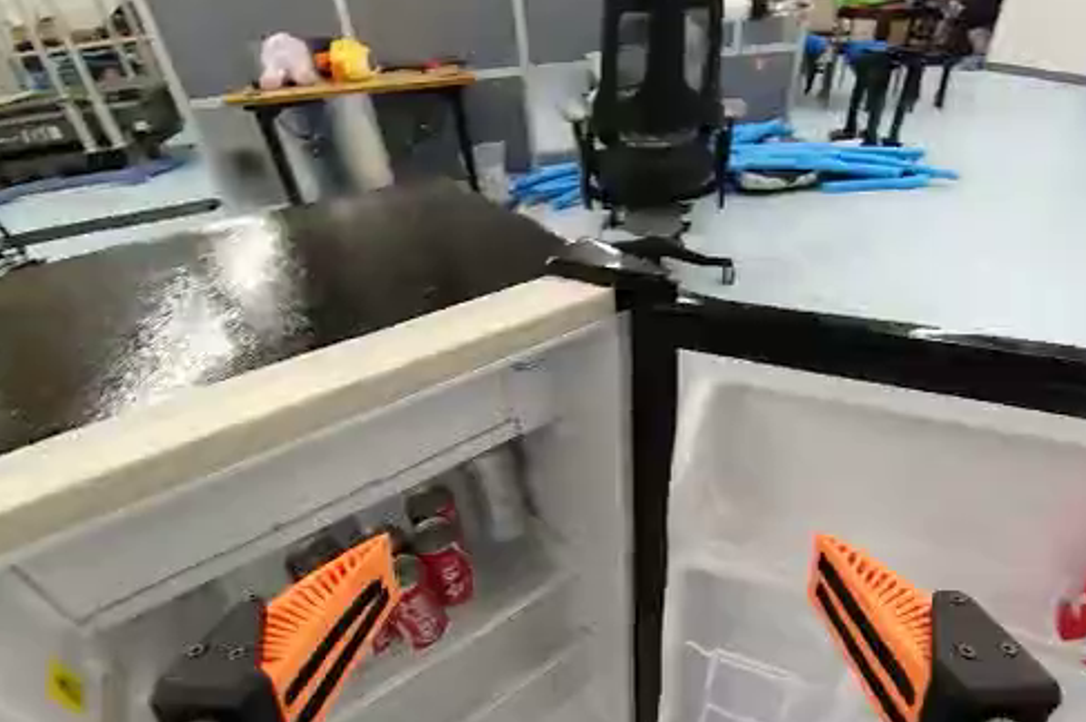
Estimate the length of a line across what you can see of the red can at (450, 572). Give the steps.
True span ≈ 10.5 cm
Edges: (428, 521), (463, 602)
Span in pixels = √((463 − 428)² + (602 − 521)²) = 88 px
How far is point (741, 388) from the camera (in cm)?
34.8
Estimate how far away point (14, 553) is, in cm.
23.1
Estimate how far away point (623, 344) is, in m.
0.384
